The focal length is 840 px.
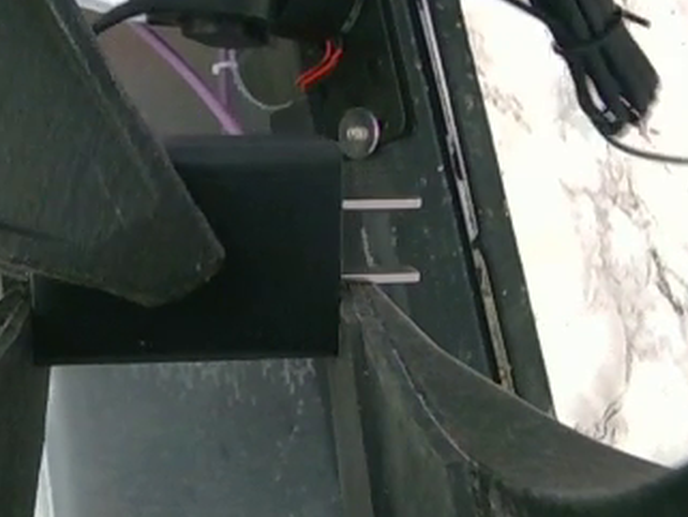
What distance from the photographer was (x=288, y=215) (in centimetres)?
12.7

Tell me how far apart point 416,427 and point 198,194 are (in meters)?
0.057

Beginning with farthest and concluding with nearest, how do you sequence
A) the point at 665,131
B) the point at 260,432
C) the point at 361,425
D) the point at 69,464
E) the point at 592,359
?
the point at 69,464 → the point at 260,432 → the point at 592,359 → the point at 665,131 → the point at 361,425

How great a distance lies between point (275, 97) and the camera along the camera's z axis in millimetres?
553

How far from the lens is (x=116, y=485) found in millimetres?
705

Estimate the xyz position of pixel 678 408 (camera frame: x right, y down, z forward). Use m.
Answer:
(0.145, 0.065, 0.393)

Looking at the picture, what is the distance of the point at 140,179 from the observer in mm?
116

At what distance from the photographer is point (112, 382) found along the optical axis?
2.304 feet

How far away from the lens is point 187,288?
4.84 inches

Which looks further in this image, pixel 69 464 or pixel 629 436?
pixel 69 464

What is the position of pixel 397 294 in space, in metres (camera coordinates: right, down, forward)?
(0.030, 0.020, 0.496)

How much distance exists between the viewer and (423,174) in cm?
47.8

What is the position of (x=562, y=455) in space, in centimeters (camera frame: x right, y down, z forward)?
(1.8, 1.6, 7.3)

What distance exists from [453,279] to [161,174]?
36.2 cm

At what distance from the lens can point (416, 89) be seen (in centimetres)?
47.5

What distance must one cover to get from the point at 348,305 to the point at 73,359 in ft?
0.140

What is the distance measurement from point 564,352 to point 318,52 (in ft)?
0.752

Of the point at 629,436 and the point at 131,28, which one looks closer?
the point at 629,436

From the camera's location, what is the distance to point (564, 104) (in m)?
0.418

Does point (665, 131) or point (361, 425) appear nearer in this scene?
point (361, 425)

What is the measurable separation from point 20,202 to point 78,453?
68.7 centimetres

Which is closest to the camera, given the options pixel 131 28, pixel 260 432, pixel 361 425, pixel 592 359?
pixel 361 425
